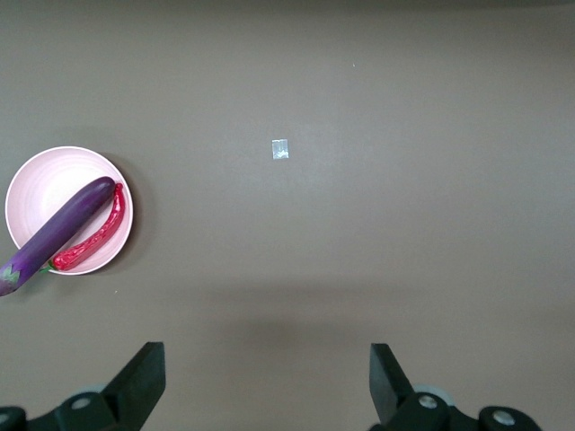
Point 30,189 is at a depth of 0.541 m.
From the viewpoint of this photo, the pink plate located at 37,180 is 0.541 m away.
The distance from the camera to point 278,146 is 0.541 m.
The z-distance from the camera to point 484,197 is 0.534 m.
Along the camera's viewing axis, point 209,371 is 0.557 m out.
